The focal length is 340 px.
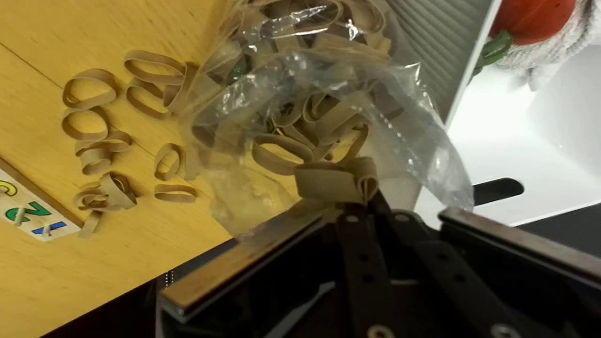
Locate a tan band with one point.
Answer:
(323,183)

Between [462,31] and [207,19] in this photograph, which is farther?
[207,19]

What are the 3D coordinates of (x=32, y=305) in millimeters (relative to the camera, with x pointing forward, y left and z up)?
(563, 437, -223)

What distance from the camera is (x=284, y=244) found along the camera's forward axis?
0.111 metres

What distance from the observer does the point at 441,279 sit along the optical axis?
0.087m

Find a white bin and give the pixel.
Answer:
(558, 140)

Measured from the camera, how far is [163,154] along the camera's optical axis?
1.300 feet

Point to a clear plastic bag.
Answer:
[301,71]

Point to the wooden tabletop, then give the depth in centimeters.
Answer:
(94, 272), 54.0 centimeters

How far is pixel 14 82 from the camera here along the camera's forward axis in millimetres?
301

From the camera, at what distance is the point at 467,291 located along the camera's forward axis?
3.22 inches

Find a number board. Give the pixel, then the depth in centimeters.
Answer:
[37,222], 41.4 centimeters

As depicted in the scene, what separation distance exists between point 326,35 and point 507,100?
370 mm

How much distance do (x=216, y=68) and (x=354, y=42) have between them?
8.3cm

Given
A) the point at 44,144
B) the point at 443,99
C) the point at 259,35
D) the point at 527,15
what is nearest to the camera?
the point at 259,35

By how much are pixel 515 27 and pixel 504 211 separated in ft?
0.675

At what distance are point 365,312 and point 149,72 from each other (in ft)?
1.045

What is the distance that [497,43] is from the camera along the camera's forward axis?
326 millimetres

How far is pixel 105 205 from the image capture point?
0.421 meters

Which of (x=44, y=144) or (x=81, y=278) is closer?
(x=44, y=144)

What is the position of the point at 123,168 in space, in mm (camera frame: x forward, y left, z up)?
(400, 205, 1)

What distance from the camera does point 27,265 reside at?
48.7cm
